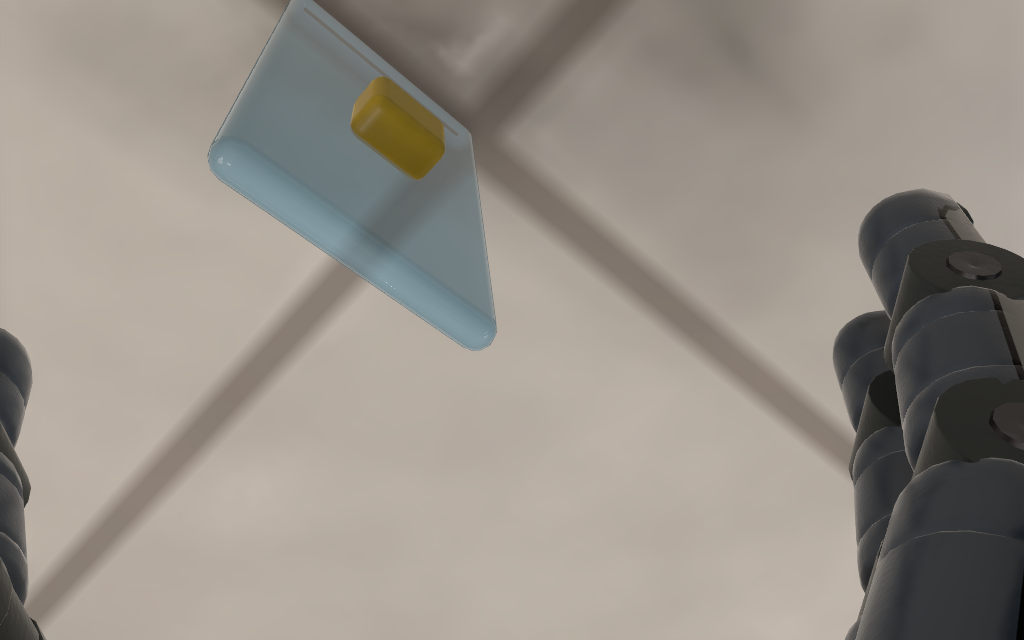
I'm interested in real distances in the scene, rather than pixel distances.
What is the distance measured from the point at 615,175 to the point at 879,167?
2.35 inches

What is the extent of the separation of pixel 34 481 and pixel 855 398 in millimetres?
200

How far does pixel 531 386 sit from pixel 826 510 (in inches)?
4.04

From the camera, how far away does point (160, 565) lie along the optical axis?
0.782 ft

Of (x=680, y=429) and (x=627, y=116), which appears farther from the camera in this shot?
(x=680, y=429)

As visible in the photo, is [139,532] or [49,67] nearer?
[49,67]

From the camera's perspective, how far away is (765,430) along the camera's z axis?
230 mm

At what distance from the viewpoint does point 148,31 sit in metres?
0.159

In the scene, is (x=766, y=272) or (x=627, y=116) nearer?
(x=627, y=116)

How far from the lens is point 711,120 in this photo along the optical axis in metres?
0.179

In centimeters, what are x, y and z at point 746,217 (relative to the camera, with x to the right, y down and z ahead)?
(5.3, -2.3, 19.3)

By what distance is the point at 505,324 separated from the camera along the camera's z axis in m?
0.203

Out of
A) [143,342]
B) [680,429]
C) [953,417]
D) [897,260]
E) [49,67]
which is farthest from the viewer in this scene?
[680,429]

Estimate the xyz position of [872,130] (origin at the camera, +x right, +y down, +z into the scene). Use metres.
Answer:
(0.078, -0.041, 0.184)

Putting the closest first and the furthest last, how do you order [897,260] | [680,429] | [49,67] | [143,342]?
[897,260] < [49,67] < [143,342] < [680,429]

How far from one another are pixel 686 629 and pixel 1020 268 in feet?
0.692

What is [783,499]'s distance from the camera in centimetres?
24.6

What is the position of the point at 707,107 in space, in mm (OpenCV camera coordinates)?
(41, -45, 177)

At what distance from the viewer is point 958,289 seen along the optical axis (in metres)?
0.090

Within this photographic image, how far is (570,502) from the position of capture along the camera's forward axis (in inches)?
9.40

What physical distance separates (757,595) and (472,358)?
13.3 cm

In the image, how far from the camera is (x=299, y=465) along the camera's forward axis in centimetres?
22.2

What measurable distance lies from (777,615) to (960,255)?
211 mm
